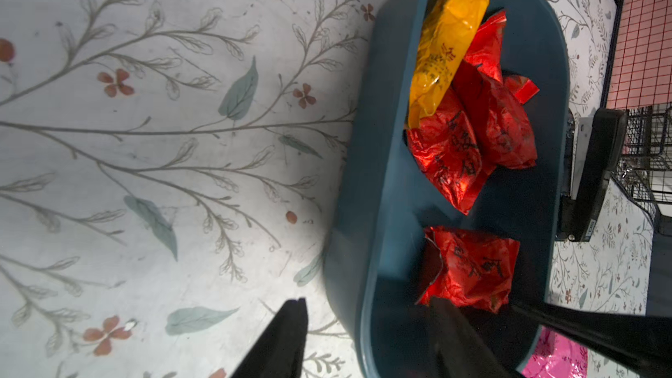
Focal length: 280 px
### Judging by the image, how wide do you think the red sachet at (x=469, y=260) is, in millimetres?
around 63 millimeters

### I need to know which of the red sachet at (x=469, y=260) and the orange-yellow foil tea bag is farther from the camera.
the red sachet

### Find the distance between the orange-yellow foil tea bag at (x=453, y=21) and the red sachet at (x=469, y=260). [millimetres]
around 148 millimeters

